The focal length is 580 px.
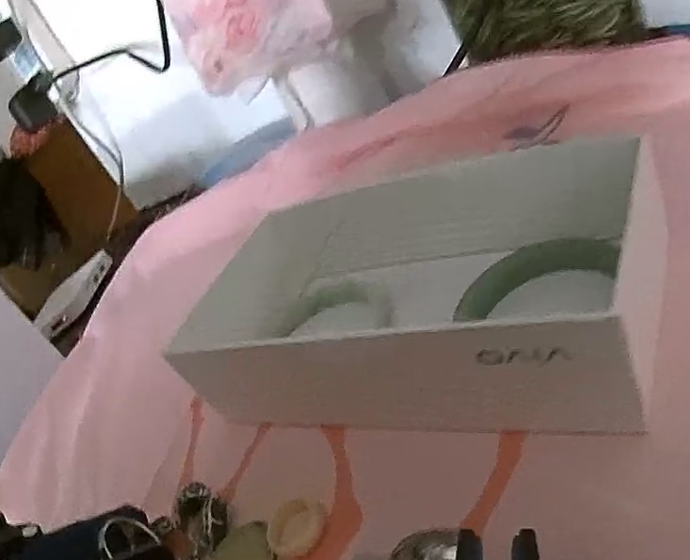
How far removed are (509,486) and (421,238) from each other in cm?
13.0

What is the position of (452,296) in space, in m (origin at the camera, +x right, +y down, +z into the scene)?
(0.044, 0.006, 0.234)

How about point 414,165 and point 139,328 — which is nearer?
point 414,165

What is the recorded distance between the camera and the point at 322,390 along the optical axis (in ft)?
0.651

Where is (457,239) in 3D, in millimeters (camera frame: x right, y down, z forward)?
(48, -18, 248)

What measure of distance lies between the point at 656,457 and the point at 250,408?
0.160 metres

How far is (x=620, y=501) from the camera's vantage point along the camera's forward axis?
0.130 m

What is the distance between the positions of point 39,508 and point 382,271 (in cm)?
25.8

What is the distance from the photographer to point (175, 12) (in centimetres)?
39.2

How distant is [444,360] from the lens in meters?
0.157

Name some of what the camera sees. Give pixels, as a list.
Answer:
- skull-like silver ring (425, 558)

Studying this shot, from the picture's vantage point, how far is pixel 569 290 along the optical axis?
20.0 centimetres

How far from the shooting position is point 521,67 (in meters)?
0.288

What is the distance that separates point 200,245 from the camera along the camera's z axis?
45.0cm

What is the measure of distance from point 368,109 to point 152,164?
382 mm

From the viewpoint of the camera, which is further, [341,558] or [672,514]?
[341,558]

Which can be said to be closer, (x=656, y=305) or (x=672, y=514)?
(x=672, y=514)

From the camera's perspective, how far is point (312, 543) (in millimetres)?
175
